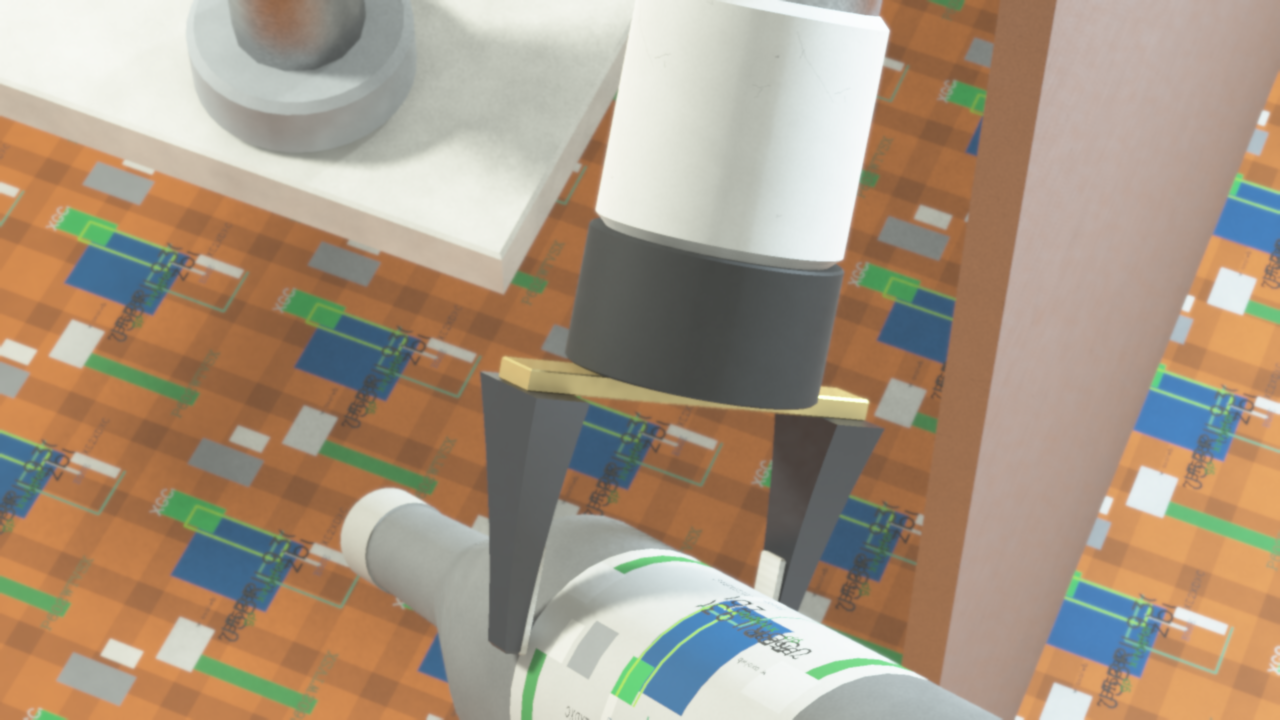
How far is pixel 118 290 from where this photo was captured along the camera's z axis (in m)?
2.23

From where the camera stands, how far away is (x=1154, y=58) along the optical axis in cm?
146.8

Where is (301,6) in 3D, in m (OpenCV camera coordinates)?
(-0.147, -0.154, 1.366)

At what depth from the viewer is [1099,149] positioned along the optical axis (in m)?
1.38

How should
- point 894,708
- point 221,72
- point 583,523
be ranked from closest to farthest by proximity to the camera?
point 894,708
point 583,523
point 221,72

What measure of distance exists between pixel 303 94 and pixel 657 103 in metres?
0.60

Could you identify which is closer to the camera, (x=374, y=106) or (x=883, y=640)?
(x=374, y=106)

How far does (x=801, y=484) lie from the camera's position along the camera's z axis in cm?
86.9

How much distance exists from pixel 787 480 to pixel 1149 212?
880 millimetres

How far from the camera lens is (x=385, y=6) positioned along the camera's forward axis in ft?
4.67

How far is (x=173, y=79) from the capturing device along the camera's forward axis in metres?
1.44

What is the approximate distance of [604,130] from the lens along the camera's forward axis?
2.31 metres

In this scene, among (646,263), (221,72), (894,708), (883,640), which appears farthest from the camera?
(883,640)

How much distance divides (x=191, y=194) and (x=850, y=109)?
4.943 feet

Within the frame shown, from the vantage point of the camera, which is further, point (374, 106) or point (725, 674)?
point (374, 106)

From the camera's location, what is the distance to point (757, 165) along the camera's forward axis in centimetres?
80.6

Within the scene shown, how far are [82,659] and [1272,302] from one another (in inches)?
33.92

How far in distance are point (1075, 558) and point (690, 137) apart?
1.29 m

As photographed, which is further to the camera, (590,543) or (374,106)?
(374,106)

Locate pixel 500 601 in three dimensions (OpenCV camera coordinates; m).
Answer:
(-0.037, 0.064, 0.831)

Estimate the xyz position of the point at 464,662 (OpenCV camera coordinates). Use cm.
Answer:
(-4.8, 8.3, 86.1)

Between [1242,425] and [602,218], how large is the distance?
1398 mm

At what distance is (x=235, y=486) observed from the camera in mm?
2133
